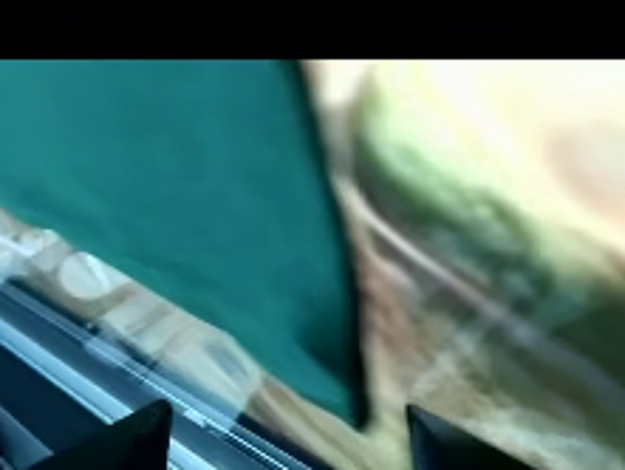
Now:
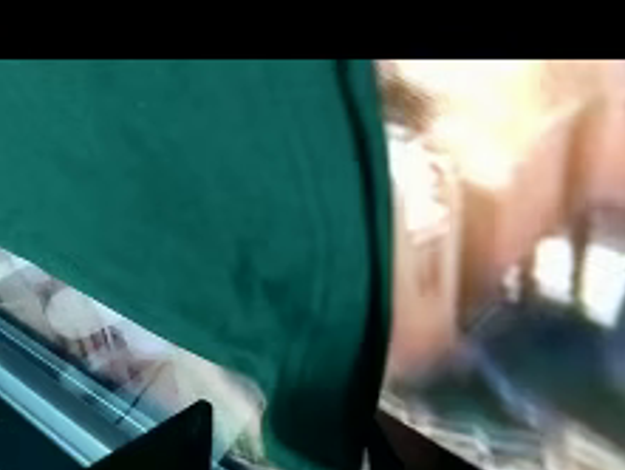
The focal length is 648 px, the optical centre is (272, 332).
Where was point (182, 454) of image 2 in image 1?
on the gripper
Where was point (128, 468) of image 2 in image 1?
on the gripper
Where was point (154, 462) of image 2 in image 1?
on the gripper
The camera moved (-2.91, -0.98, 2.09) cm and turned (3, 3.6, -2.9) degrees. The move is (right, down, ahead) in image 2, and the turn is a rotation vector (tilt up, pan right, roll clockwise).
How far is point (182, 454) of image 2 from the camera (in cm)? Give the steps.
Same point in image 1: it moves with the camera, so can't triangulate
Estimated depth ≈ 13.5 cm
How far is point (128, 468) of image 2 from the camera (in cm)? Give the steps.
Same point in image 1: it moves with the camera, so can't triangulate
Estimated depth ≈ 12.2 cm
